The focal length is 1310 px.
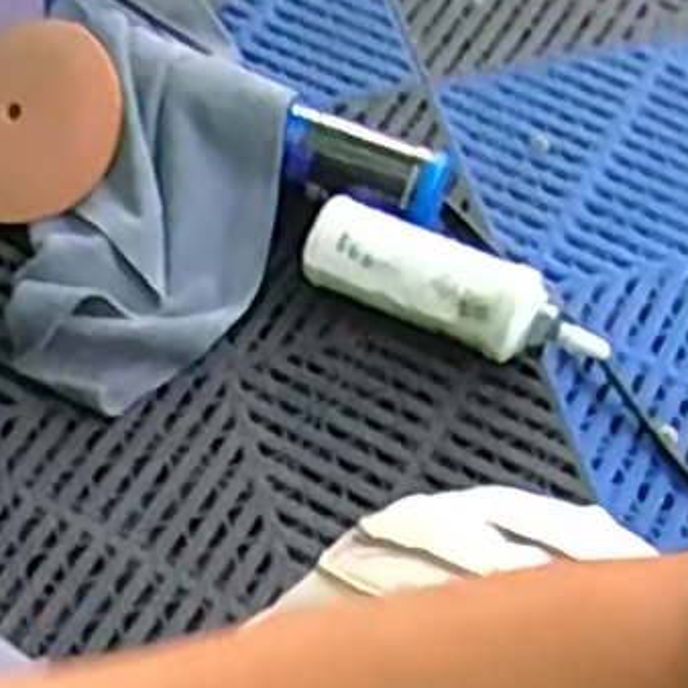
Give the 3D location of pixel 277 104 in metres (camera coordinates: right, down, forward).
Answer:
(-0.045, -0.163, 0.902)

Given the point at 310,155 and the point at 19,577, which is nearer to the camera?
the point at 19,577

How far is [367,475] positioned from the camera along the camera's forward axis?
0.822 meters

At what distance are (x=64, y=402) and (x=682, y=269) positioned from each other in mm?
431

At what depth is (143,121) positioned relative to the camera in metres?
0.891

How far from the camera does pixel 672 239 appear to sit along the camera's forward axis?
92.3 cm

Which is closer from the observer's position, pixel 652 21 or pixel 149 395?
pixel 149 395

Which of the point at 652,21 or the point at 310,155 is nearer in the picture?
the point at 310,155

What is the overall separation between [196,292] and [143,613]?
8.58 inches

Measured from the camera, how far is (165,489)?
0.818 meters

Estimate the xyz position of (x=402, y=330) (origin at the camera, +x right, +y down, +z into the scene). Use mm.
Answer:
(39, -8, 868)

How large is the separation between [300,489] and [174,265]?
17.6cm

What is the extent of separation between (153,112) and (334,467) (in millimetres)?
274

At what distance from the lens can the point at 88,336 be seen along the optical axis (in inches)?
32.53

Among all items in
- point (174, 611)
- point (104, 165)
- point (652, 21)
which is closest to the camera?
point (174, 611)

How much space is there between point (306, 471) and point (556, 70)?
396mm

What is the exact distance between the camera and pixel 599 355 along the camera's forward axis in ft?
2.769

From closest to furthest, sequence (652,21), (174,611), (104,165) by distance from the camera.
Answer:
1. (174,611)
2. (104,165)
3. (652,21)

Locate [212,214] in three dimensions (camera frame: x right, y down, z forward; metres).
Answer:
(-0.088, -0.087, 0.885)

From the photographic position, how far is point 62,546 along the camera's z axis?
787 millimetres

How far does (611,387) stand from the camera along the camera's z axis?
2.791ft

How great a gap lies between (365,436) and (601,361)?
16.2 cm

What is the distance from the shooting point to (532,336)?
2.757 feet
